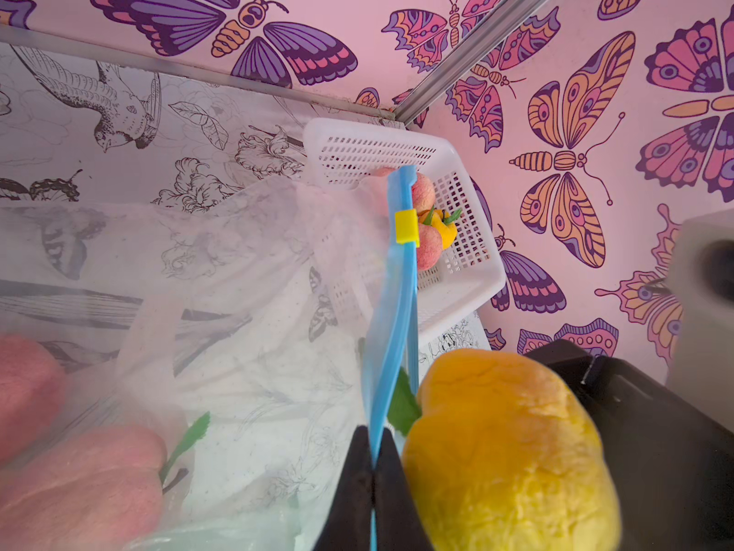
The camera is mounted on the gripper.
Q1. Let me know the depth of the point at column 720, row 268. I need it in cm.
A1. 10.3

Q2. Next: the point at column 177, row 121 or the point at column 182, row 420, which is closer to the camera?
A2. point at column 182, row 420

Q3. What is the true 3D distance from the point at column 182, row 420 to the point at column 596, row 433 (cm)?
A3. 30.5

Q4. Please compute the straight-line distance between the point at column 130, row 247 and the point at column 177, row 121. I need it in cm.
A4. 14.9

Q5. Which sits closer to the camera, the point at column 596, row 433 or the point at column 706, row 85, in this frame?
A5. point at column 596, row 433

